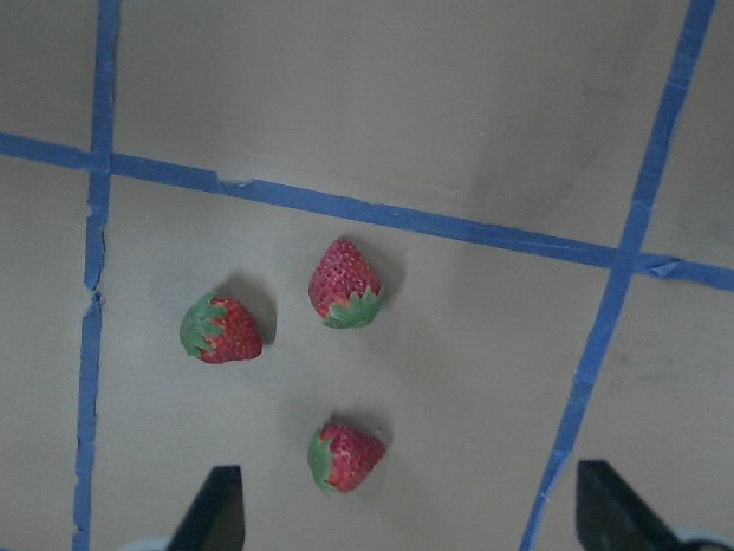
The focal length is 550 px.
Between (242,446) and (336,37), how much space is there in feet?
0.669

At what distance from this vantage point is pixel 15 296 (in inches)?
10.60

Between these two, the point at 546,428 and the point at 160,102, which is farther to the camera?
the point at 546,428

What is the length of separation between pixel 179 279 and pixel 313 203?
0.248 ft

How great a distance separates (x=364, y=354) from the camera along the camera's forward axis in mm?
269

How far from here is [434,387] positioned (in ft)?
0.890

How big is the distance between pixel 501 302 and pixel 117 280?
184 mm

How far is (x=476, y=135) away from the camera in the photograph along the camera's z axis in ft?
0.782

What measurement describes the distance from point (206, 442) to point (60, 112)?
174 mm

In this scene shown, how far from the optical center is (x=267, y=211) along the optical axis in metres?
0.252

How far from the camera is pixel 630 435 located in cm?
27.2

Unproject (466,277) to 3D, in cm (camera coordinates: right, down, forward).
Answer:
(4.6, 0.1, 25.6)

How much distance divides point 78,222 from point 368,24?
0.161 metres

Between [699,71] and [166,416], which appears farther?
[166,416]

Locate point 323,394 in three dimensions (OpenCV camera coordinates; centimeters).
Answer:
(-2.2, 6.0, 27.6)

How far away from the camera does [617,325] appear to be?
10.15 inches

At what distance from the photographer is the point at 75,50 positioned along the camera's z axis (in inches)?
9.36

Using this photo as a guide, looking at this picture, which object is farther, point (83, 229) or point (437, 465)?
point (437, 465)

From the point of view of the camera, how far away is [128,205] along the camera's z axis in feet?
0.835

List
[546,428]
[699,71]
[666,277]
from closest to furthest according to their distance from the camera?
1. [699,71]
2. [666,277]
3. [546,428]

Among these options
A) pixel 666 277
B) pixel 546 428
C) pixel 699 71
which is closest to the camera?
pixel 699 71

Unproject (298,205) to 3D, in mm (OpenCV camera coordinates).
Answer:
(-31, -32, 251)

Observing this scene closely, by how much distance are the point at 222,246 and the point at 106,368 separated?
0.297 feet
